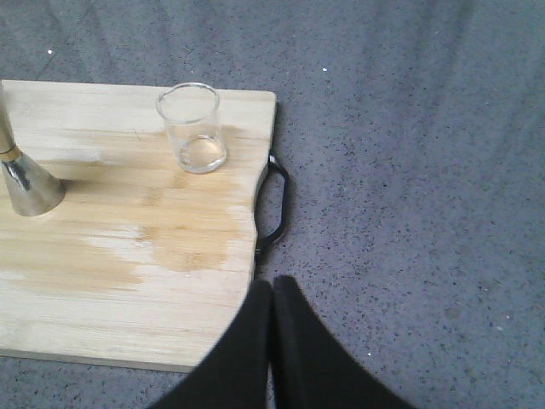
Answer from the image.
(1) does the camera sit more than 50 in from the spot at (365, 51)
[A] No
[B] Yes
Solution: [A] No
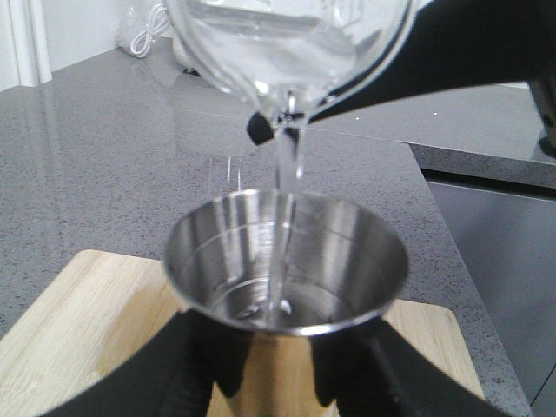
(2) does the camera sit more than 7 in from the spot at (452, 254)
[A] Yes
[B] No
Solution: [A] Yes
